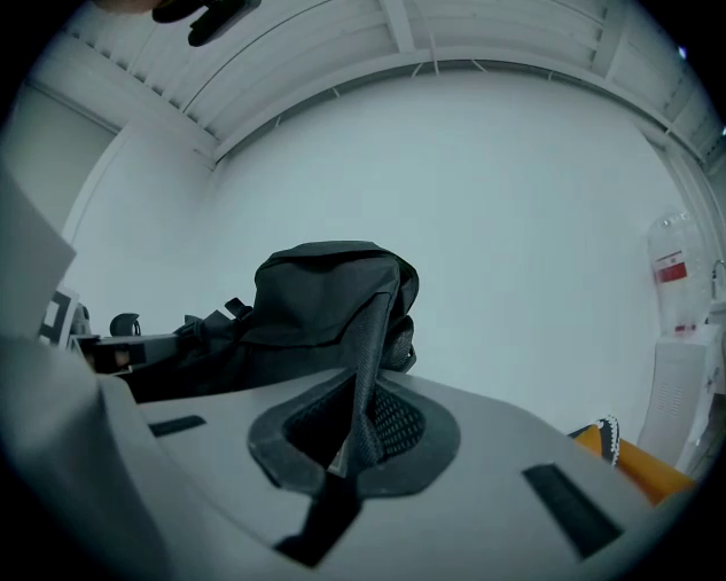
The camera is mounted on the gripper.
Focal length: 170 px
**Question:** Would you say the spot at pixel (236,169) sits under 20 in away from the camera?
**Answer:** No.

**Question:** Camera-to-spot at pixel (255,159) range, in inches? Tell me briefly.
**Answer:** Its depth is about 38.6 in.

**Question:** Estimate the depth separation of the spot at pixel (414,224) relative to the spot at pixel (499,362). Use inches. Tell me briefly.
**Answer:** It's 5.8 in farther away.

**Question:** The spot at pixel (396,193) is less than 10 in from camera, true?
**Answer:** No.

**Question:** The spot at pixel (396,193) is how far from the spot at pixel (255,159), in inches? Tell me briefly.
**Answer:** My estimate is 46.7 in.

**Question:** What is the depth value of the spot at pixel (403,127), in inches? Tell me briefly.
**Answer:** Around 24.8 in.

